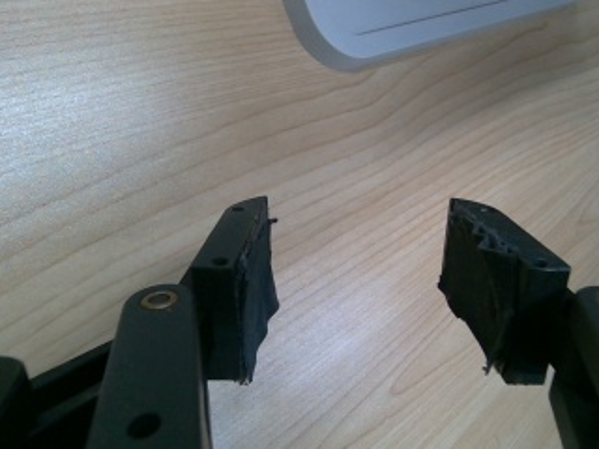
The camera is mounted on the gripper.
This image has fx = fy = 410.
<question>Straight-line distance, the stand at (x=409, y=28) to pixel (x=42, y=210)? Tell me briefly.</question>
<answer>The stand at (x=409, y=28) and pixel (x=42, y=210) are 15.2 cm apart.</answer>
<question>How much is the distance from pixel (x=349, y=159) to pixel (x=60, y=292)? Tell me briefly.</question>
<answer>Between pixel (x=349, y=159) and pixel (x=60, y=292), the distance is 11.0 cm.</answer>
<question>Between pixel (x=472, y=116) and pixel (x=394, y=240), what's closest to the camera? Answer in a sentence.</question>
<answer>In this photo, of pixel (x=472, y=116) and pixel (x=394, y=240), the one closer to the camera is pixel (x=394, y=240).</answer>
